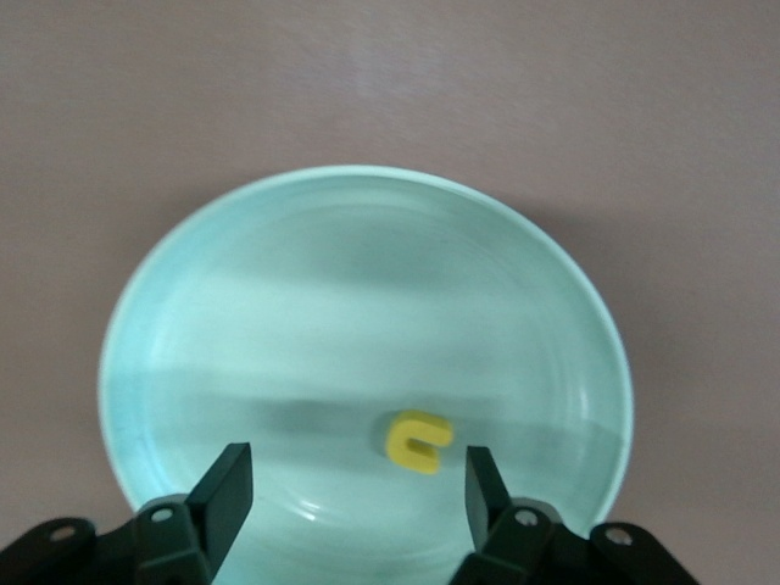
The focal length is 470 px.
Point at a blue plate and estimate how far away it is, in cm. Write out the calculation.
Location: (332, 299)
Endpoints: (100, 375), (628, 375)
Apparent span = 628 - 100 = 528 px
True span ≈ 18.9 cm
Distance from the camera = focal length × true span / apparent span = 470 × 18.9 / 528 = 16.8 cm
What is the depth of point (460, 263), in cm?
17.7
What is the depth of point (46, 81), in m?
0.17
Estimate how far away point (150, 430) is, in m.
0.19
